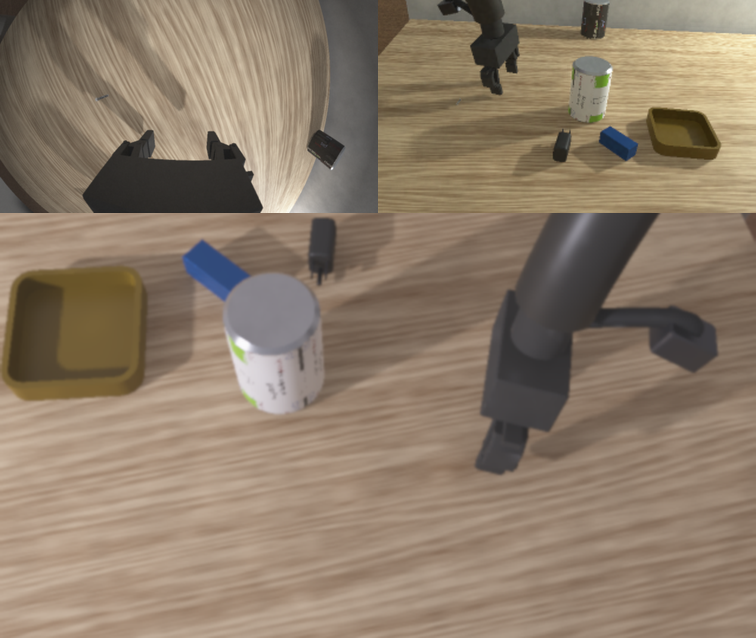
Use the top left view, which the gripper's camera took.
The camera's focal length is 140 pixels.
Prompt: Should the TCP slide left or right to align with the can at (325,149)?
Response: right

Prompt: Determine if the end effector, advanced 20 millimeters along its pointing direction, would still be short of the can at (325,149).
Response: yes

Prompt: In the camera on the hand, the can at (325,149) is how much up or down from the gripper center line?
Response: 80 millimeters down

